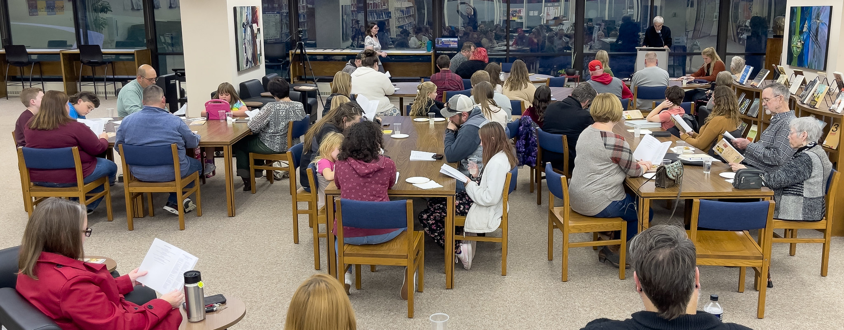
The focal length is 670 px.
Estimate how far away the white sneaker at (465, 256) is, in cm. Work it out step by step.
Edges: (471, 240), (465, 269)
Real span across the line of sight ≈ 19.6 cm
Span in the image = √((471 - 465)² + (269 - 240)²) = 30 px
Depth = focal length · real span / span in the image = 670 · 19.6 / 30 = 437.7 cm
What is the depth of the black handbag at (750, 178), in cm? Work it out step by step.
Edges: (733, 179), (763, 179)
Real span across the line of sight ≈ 17.8 cm
Span in the image = 763 - 733 = 30 px
Depth = focal length · real span / span in the image = 670 · 17.8 / 30 = 397.5 cm
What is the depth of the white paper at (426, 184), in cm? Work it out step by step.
Edges: (412, 184), (443, 186)
Real span across the line of sight ≈ 18.9 cm
Span in the image = √((443 - 412)² + (186 - 184)²) = 31 px
Depth = focal length · real span / span in the image = 670 · 18.9 / 31 = 408.5 cm
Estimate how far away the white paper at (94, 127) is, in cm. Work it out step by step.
Edges: (77, 118), (99, 135)
Real span across the line of sight ≈ 24.8 cm
Span in the image = √((99 - 77)² + (135 - 118)²) = 28 px
Depth = focal length · real span / span in the image = 670 · 24.8 / 28 = 593.4 cm
